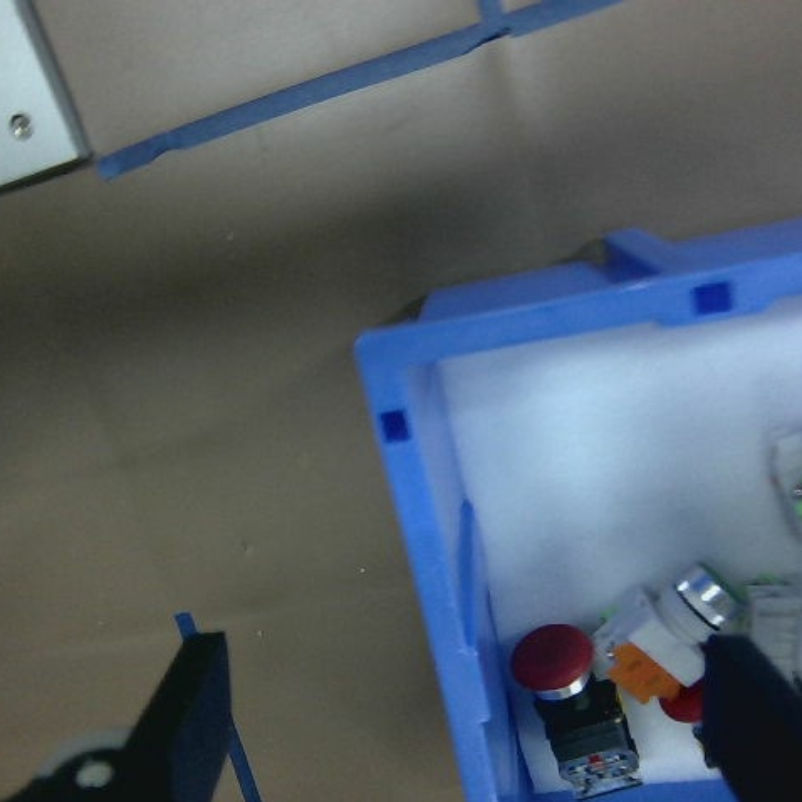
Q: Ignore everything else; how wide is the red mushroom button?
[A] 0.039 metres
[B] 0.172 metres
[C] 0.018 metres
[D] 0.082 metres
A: [A]
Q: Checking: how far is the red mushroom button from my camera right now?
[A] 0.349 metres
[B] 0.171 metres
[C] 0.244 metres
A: [A]
